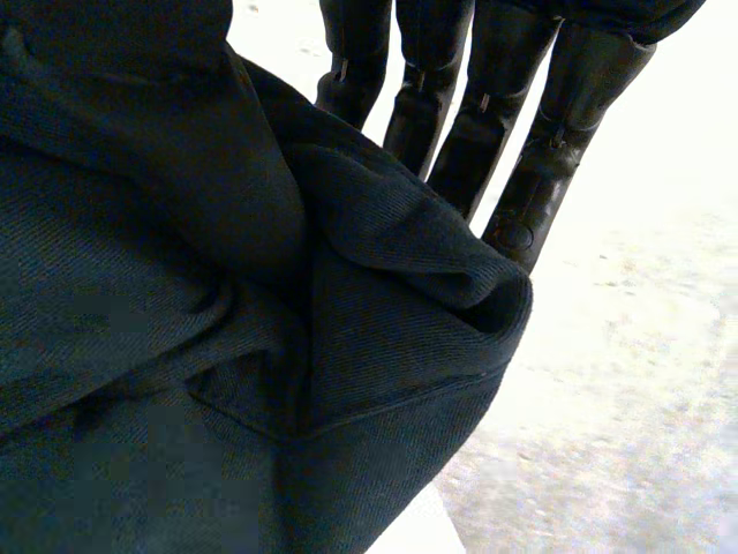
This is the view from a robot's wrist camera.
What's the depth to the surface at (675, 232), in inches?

Roughly 22.2 inches.

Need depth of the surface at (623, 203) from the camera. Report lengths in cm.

Its depth is about 54.0 centimetres.

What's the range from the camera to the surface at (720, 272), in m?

Approximately 0.592 metres.

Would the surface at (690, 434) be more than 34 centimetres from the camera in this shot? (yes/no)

yes

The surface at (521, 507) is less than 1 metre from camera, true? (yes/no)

yes

